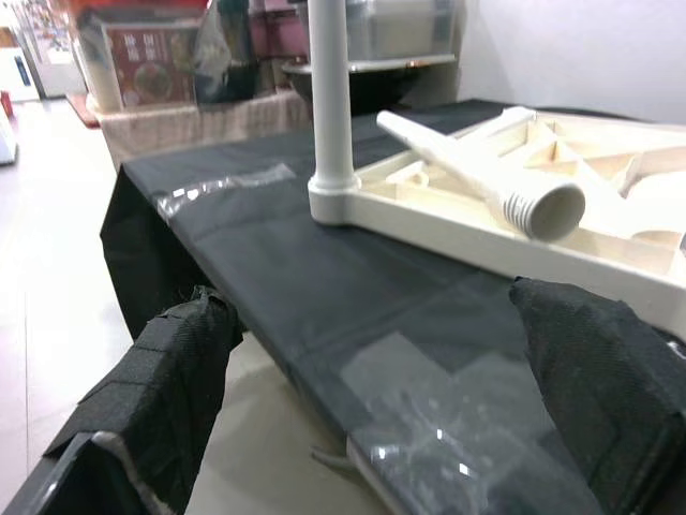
From this vantage point, how far off is the point at (85, 31)? I need it in inches. Roughly is fine. Digits only.
=> 39
distance from camera to the point at (477, 477)? I need it in inches. Roughly is fine. Digits only.
=> 8
Which is closest to the camera between the point at (619, 451) and the point at (262, 305)?
=> point at (619, 451)
